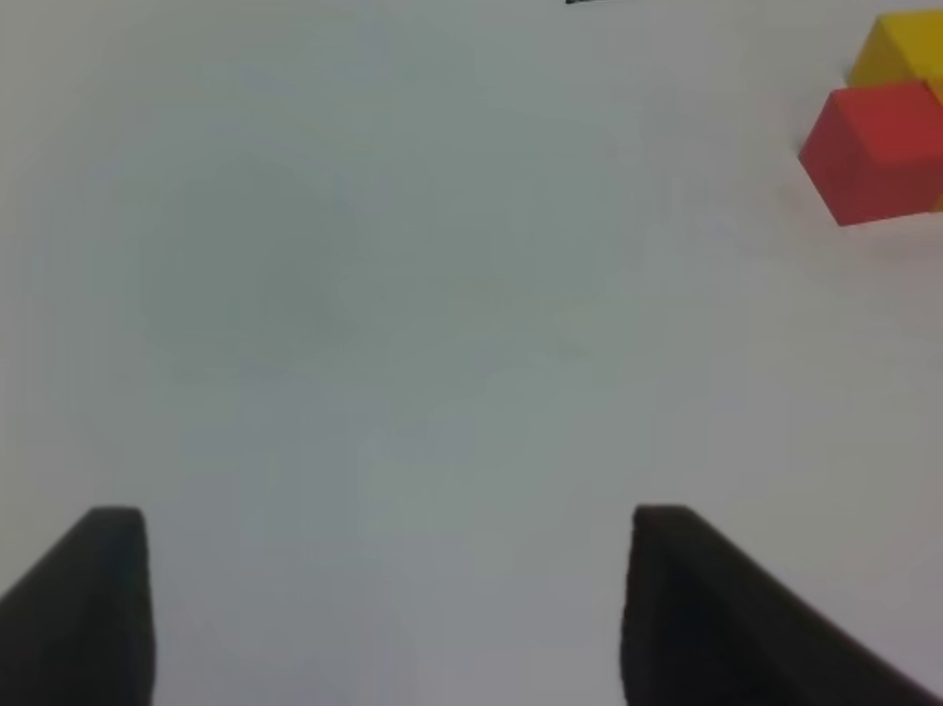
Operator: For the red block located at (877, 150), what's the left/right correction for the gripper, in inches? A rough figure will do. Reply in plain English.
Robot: Seen from the wrist camera, the red block located at (877, 150) is offset from the fingertips by 8 in to the right.
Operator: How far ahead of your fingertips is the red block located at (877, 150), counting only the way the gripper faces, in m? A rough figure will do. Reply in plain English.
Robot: The remaining forward travel before the fingers are even with the red block located at (877, 150) is 0.31 m.
